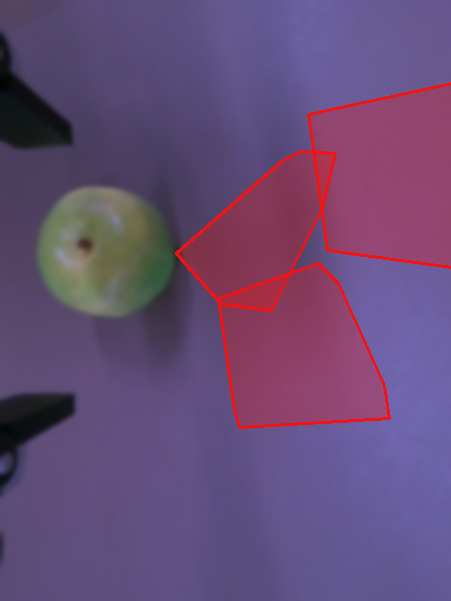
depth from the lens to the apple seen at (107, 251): 0.231 m
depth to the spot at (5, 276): 0.333 m
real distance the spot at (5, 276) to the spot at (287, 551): 0.287 m
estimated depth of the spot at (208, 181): 0.286 m
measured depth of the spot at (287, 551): 0.262 m
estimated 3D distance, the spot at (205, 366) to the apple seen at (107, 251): 0.102 m
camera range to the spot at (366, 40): 0.260 m
